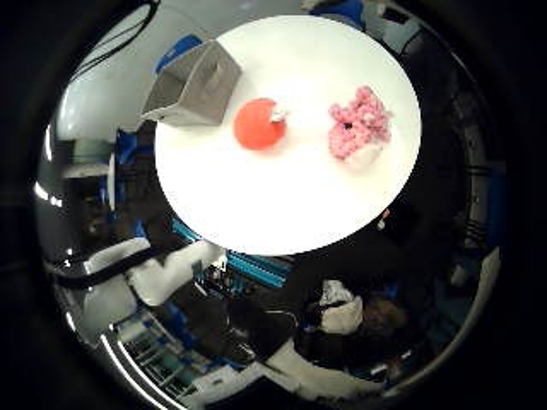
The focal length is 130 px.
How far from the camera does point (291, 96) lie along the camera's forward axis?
0.272m

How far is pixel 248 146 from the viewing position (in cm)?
26.2

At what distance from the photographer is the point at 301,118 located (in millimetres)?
275

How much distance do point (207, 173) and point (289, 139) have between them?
0.905ft

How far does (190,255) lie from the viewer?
1.087 ft

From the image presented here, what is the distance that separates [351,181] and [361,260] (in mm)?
998

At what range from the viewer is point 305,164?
290 millimetres

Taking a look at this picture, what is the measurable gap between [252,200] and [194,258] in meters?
0.254

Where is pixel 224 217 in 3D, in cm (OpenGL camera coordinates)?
(-14.2, -5.0, -37.9)

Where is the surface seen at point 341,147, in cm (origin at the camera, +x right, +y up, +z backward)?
(12.7, 9.8, -20.4)

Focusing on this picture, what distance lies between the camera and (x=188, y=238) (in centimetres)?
53.9

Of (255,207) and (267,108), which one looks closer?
(267,108)

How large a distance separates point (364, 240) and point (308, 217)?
904 millimetres

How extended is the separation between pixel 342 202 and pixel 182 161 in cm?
55.6

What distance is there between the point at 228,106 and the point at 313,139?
292 millimetres

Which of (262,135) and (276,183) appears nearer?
(262,135)

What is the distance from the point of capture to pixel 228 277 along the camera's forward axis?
65.7 centimetres

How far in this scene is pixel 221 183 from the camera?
37.3cm

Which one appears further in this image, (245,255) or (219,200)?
(245,255)

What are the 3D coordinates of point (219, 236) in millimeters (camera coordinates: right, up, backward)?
(-168, -115, -394)

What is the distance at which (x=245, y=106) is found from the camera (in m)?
0.223

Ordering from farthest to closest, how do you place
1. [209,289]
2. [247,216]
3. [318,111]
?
1. [209,289]
2. [247,216]
3. [318,111]

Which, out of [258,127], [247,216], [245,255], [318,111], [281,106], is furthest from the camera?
[245,255]
